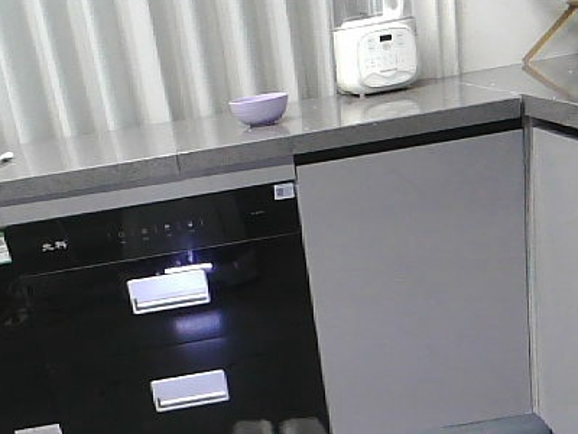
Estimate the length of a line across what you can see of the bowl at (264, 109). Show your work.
Actual size ~ 12.1 cm
Edges: (232, 114), (287, 106)
Apparent size = sqrt((287 - 232)**2 + (114 - 106)**2) = 56 px
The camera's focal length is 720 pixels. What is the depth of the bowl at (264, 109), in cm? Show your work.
Depth = focal length * actual size / apparent size = 720 * 12.1 / 56 = 155.6 cm
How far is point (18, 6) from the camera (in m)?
1.933
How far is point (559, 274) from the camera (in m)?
1.402
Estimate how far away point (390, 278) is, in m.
1.544
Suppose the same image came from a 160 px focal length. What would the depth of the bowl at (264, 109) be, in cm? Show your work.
Depth = focal length * actual size / apparent size = 160 * 12.1 / 56 = 34.6 cm
